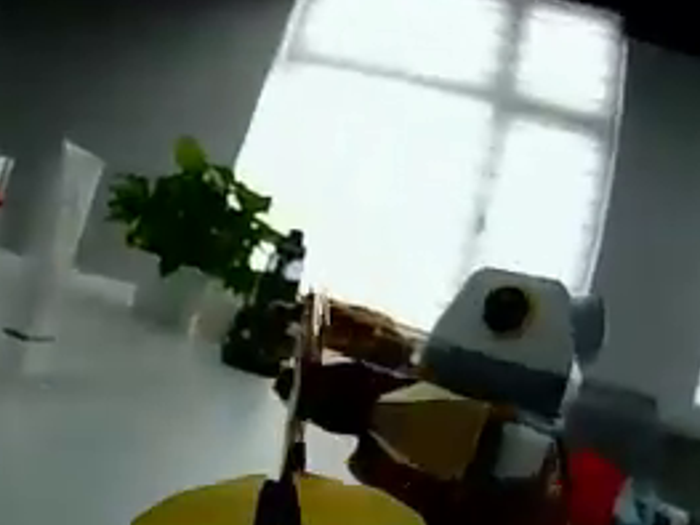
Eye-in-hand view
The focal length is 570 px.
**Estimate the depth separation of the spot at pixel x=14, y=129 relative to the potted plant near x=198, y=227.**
185 cm.

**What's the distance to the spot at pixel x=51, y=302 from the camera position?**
40 cm.

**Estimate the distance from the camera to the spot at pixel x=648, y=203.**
228 cm.

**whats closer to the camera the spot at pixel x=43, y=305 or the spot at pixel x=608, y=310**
The spot at pixel x=43, y=305.

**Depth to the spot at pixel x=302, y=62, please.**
270 cm.

